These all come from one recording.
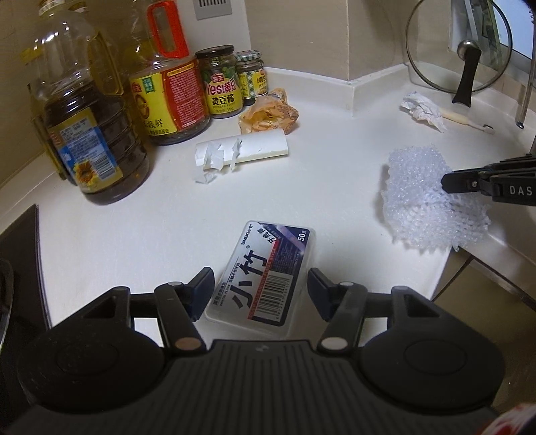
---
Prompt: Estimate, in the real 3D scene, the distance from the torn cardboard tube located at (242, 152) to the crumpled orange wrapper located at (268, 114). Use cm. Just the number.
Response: 7.2

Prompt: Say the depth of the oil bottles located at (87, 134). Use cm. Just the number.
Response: 21.2

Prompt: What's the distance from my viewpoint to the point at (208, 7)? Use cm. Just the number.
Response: 32.4

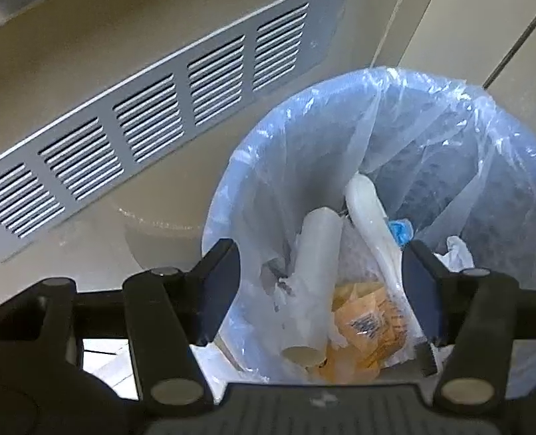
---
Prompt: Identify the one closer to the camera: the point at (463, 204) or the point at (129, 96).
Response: point at (129, 96)

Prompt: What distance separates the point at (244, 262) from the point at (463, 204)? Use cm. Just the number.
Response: 17.8

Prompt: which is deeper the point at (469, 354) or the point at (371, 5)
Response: point at (371, 5)

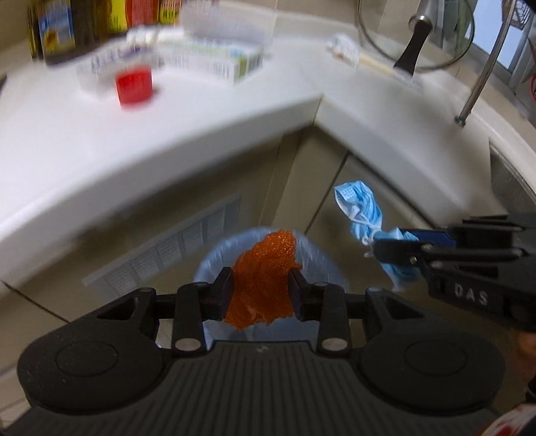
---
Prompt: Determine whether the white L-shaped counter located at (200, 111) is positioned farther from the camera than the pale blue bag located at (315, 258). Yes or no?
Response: no

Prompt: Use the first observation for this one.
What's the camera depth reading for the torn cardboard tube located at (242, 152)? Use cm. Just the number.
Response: 28.0

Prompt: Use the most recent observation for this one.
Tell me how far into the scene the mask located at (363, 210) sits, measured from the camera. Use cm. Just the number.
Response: 19.0

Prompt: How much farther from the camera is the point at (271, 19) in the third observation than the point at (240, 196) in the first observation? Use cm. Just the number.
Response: 8.9

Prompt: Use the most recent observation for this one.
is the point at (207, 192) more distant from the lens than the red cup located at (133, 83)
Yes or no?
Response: yes

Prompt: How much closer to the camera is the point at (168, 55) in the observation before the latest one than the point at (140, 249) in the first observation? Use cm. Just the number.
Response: 3.4

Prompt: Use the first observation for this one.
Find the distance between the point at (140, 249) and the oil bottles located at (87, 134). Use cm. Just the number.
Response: 14.0

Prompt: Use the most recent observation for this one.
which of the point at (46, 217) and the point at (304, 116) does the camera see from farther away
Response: point at (304, 116)

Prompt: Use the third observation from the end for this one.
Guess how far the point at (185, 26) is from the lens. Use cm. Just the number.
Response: 32.3

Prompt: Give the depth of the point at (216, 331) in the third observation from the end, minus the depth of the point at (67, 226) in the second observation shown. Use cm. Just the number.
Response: -9.5

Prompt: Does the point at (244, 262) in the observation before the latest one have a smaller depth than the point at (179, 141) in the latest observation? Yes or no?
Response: no

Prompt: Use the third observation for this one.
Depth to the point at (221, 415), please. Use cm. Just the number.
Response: 3.7

